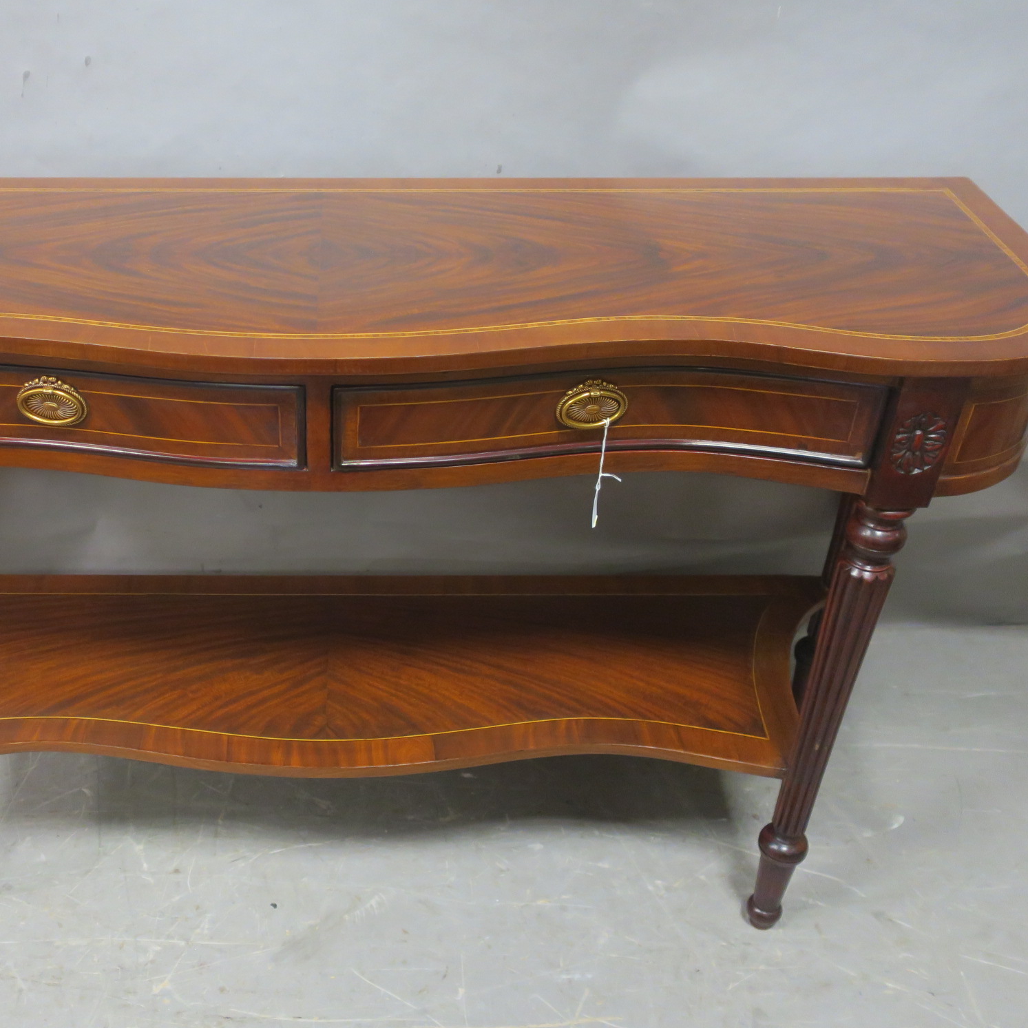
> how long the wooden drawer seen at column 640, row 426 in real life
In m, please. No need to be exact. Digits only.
0.5
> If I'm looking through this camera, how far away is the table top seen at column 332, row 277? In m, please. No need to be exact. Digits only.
1.5
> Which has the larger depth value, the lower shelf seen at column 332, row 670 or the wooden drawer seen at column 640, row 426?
lower shelf
